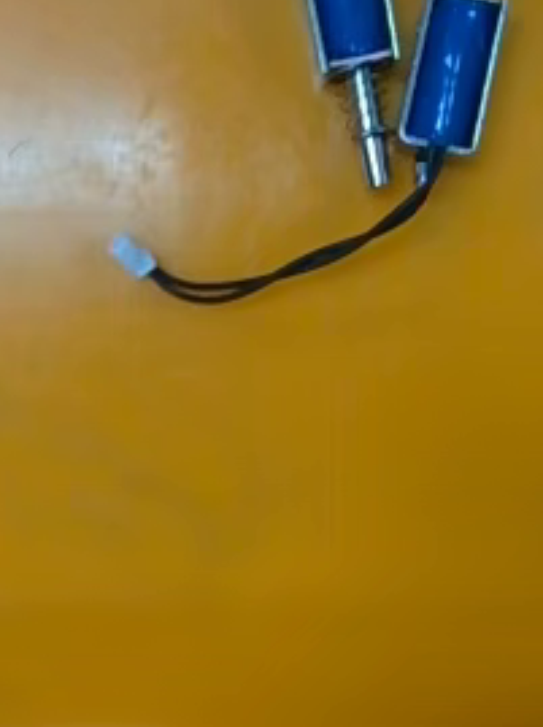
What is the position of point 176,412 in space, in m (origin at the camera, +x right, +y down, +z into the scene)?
(-0.020, 0.011, 0.227)

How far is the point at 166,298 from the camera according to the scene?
225 mm

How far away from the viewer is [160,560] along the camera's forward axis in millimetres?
229

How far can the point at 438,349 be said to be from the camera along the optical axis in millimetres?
225

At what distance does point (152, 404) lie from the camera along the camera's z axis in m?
0.227

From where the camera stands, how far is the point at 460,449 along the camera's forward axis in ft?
0.741

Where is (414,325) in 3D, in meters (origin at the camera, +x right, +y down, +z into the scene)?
(0.030, -0.008, 0.225)

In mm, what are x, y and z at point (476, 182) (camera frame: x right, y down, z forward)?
(42, -37, 223)

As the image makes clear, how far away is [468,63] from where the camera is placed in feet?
0.687

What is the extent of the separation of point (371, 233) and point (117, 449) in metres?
0.069

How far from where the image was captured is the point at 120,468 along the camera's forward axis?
0.748ft

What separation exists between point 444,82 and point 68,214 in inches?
3.11

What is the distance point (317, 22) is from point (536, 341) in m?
0.076

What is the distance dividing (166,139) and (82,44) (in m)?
0.024

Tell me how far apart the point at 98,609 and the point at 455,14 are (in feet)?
0.461

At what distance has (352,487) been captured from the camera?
227 millimetres

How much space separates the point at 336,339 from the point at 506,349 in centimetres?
3.6

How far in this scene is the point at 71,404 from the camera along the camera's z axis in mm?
227
